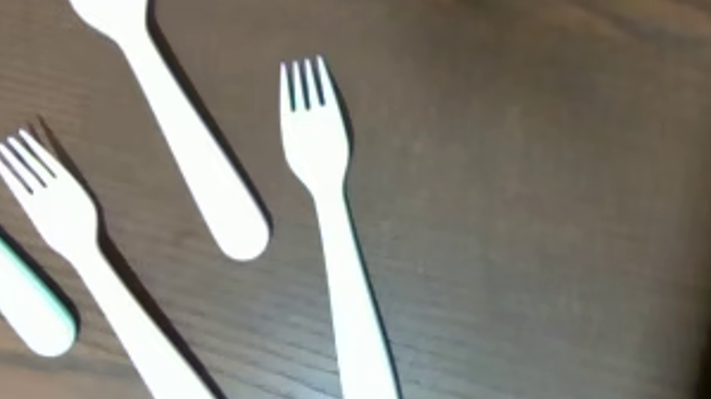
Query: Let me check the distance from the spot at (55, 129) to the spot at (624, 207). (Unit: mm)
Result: 244
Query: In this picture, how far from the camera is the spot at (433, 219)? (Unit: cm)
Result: 32.6
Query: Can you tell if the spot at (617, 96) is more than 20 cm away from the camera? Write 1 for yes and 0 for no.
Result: 1
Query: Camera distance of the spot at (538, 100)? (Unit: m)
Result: 0.321
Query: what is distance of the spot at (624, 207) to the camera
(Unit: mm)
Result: 315
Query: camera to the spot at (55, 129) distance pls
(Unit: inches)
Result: 13.7
